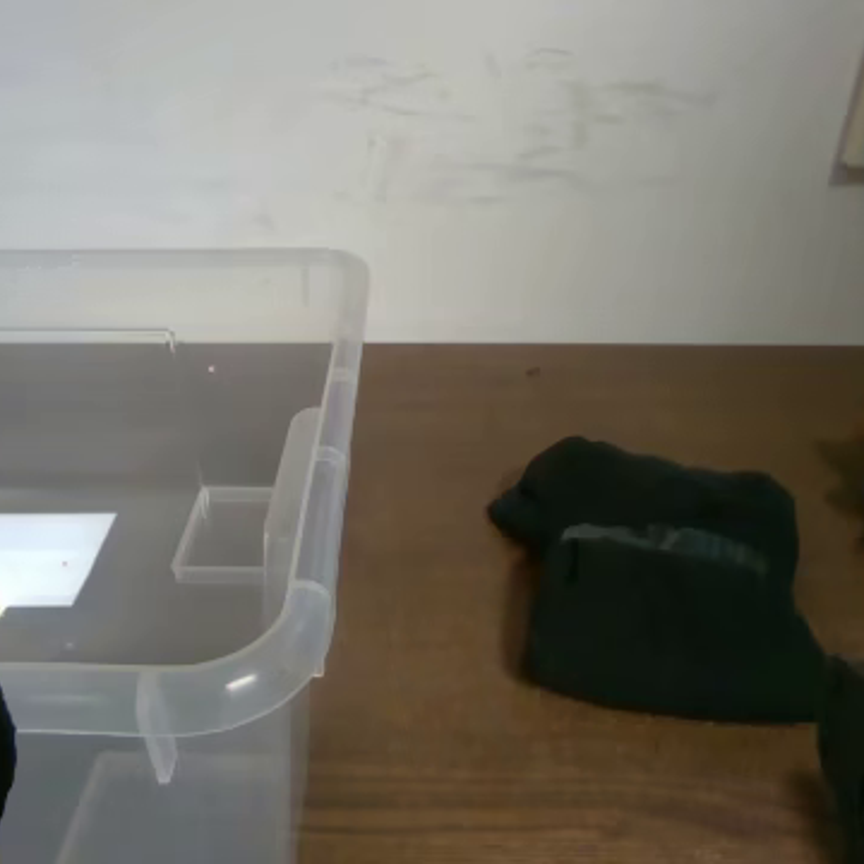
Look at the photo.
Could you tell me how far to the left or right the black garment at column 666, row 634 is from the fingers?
Right: 11.2 cm
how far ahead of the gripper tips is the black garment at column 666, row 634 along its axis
17.4 cm
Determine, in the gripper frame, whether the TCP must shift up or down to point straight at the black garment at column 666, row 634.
Down
